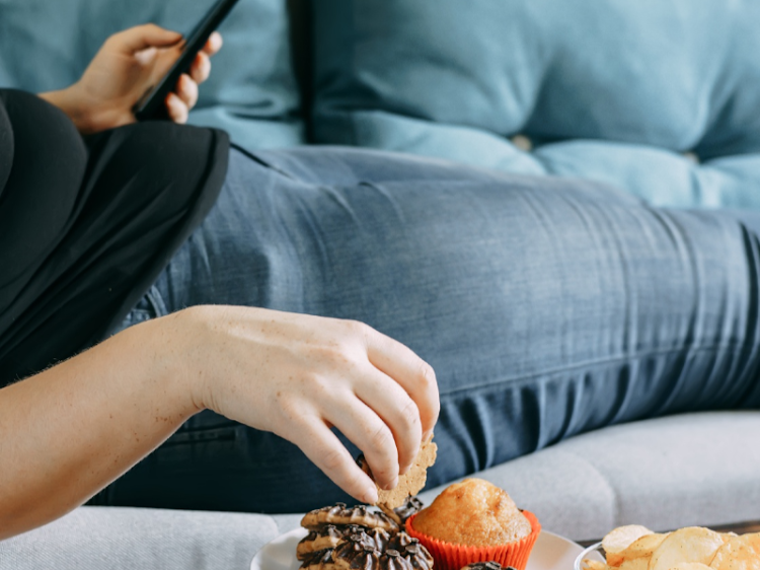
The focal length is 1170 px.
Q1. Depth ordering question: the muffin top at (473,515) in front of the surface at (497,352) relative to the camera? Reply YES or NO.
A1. YES

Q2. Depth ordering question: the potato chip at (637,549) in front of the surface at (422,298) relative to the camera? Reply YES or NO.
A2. YES

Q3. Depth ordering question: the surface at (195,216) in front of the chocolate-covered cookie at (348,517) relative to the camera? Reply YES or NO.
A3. NO

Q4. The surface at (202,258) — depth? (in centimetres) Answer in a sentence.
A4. The surface at (202,258) sits about 84.8 cm away.

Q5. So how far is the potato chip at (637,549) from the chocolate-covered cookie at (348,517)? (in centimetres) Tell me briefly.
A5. ~15.8 cm

